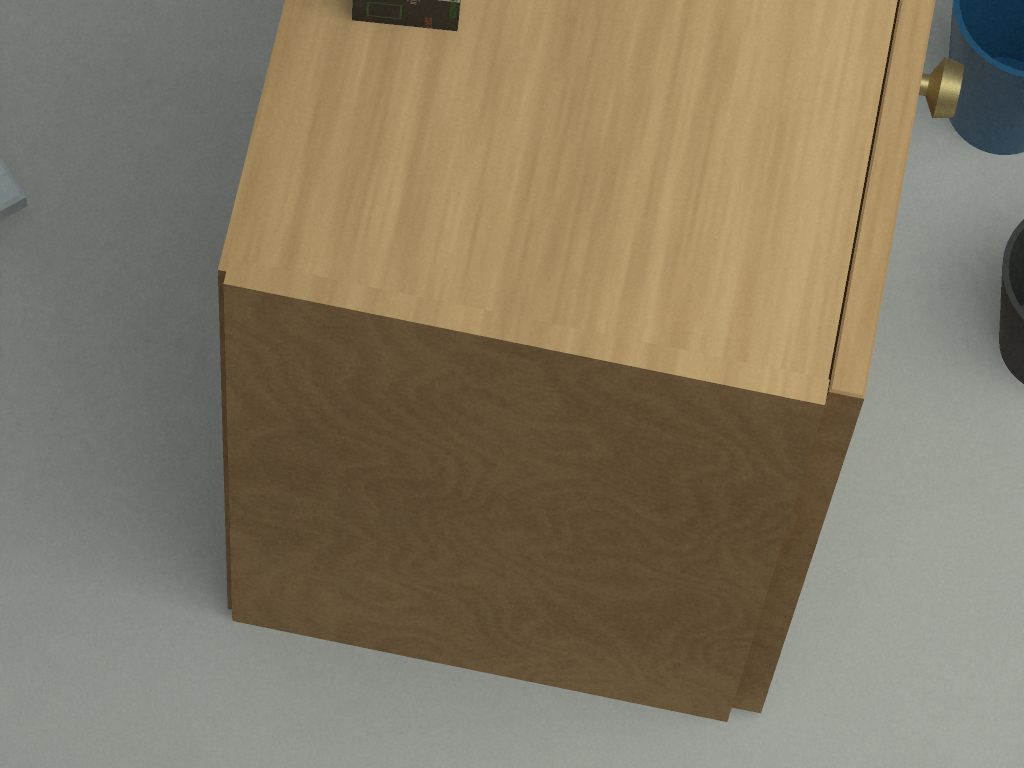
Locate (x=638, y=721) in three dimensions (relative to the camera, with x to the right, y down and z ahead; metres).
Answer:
(0.059, 0.157, 1.957)

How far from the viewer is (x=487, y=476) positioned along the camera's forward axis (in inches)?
68.67

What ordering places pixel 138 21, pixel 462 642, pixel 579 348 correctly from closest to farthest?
1. pixel 579 348
2. pixel 462 642
3. pixel 138 21

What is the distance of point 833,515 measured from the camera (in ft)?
6.57

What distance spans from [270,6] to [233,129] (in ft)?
0.23

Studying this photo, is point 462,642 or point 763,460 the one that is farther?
point 462,642

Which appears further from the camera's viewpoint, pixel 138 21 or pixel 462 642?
pixel 138 21

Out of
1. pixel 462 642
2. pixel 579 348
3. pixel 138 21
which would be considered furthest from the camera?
pixel 138 21

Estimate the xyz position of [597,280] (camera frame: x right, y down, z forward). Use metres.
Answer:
(0.033, -0.040, 1.629)

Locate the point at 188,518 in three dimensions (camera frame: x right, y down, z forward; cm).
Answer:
(-15.3, 6.3, 198.6)

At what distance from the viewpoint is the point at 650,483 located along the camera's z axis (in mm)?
1717

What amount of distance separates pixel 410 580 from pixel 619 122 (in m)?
0.30

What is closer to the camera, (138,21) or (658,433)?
(658,433)

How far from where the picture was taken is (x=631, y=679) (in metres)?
1.93

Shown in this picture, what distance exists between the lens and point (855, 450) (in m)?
2.02

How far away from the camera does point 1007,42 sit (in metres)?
2.09

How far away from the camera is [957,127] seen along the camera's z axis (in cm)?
208.2

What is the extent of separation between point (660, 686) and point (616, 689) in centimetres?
2.5

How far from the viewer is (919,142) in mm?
2084

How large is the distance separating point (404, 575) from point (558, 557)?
0.291ft

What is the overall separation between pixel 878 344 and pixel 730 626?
24.5 cm

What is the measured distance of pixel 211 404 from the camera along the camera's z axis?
2.01 metres

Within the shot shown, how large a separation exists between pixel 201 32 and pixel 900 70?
520 millimetres
